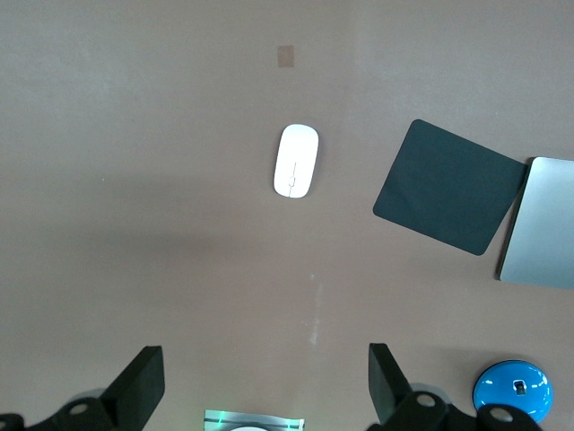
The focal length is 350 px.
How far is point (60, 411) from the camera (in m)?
0.10
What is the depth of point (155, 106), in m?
0.53
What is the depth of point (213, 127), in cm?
53.8
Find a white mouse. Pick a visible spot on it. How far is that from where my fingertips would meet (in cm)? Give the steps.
Where the fingertips would meet: pixel (267, 350), depth ≈ 16.4 cm
White mouse: pixel (300, 139), depth ≈ 52.4 cm
Forward = object depth − fingertip depth = 52.4 − 16.4 = 36.0 cm
Right of the fingertips ≈ 2.6 cm
Down from the fingertips ≈ -18.2 cm
Distance = √(forward² + right² + down²) = √(36.0² + 2.6² + (-18.2)²) = 40.4 cm
